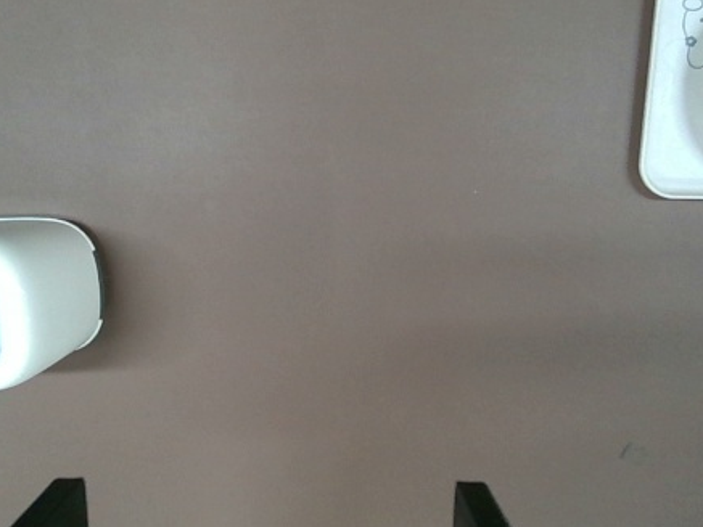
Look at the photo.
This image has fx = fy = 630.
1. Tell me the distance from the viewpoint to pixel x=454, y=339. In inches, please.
25.1
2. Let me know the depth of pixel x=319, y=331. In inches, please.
24.8
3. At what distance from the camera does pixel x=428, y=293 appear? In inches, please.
24.8
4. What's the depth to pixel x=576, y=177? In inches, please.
24.5
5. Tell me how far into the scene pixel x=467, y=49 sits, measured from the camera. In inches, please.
23.6
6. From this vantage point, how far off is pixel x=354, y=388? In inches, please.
25.2
